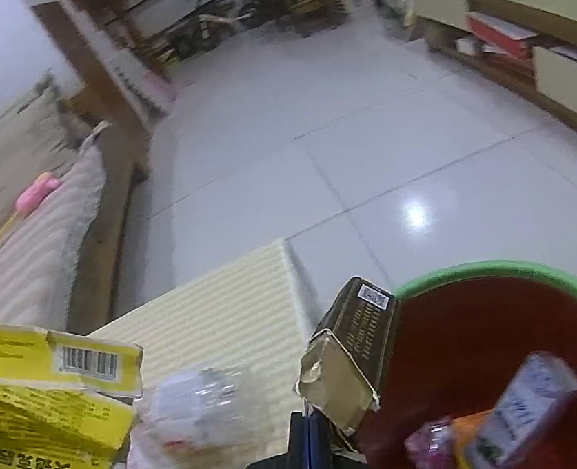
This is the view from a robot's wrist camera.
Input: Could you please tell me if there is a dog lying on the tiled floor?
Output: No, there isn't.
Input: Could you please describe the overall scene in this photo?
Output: The photo shows an indoor room with a pale, shiny tiled floor. In the foreground there are a yellow box with a barcode, a dark box and a round green-rimmed container with a few items inside. A striped cloth lies on the left, and shelving stands at the upper right.
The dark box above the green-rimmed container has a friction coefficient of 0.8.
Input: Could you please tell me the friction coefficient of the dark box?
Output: The dark box has a friction coefficient of 0.8.
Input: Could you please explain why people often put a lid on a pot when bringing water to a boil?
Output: A lid traps heat and steam, so the water boils faster and uses less energy.
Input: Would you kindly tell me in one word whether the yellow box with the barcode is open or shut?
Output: Open
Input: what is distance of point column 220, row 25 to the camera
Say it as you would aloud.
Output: three hundred ninety-five centimetres
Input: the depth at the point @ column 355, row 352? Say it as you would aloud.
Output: twelve centimetres
